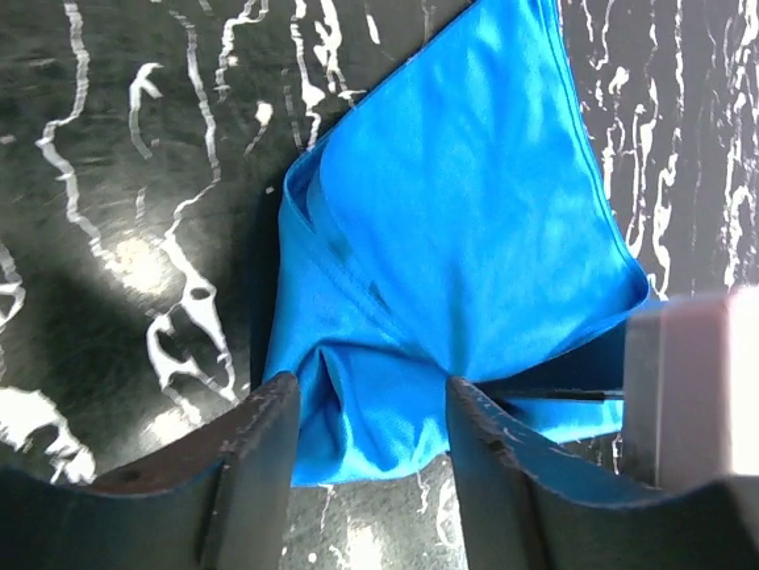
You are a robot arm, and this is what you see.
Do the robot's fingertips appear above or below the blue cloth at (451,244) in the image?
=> below
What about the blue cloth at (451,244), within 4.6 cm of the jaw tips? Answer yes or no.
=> no
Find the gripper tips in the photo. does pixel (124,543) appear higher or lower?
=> lower
